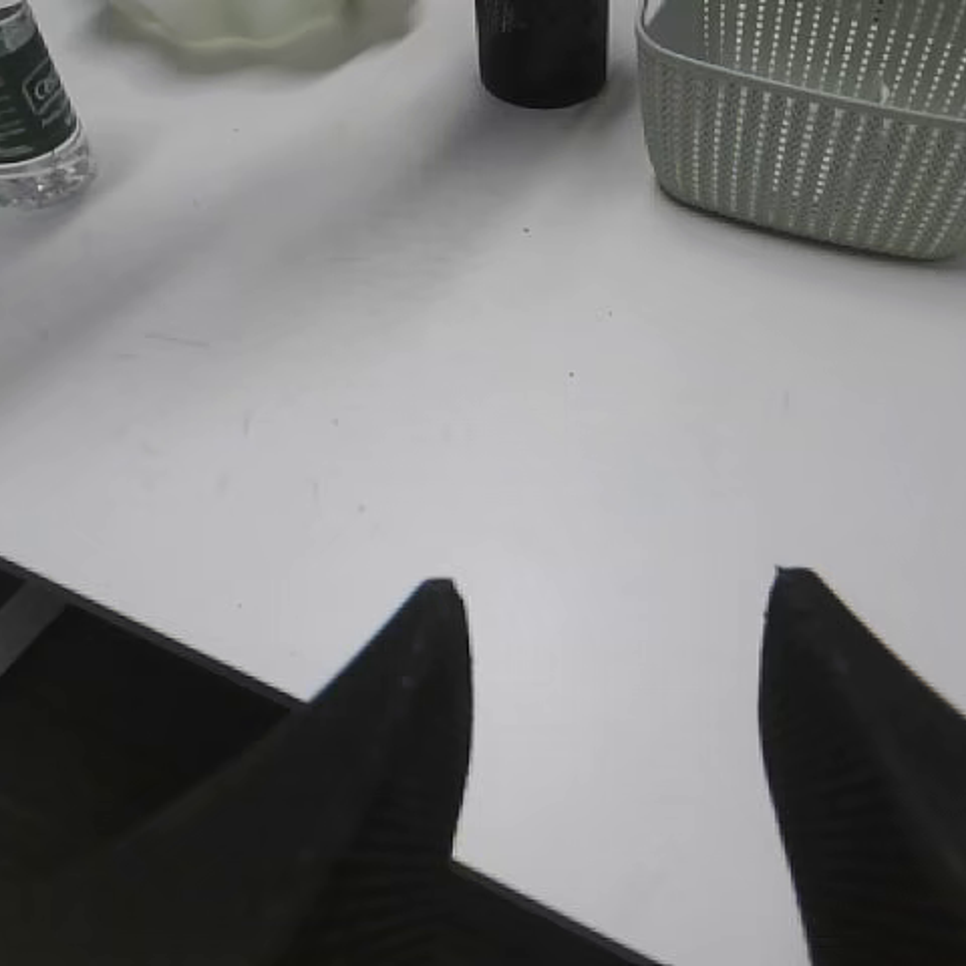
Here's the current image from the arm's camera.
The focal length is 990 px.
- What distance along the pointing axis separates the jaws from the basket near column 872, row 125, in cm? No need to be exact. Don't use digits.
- Thirty-six centimetres
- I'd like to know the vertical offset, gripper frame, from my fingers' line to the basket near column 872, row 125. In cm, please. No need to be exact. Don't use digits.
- Up two centimetres
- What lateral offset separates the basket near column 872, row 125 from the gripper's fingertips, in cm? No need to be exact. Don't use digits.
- Right twelve centimetres
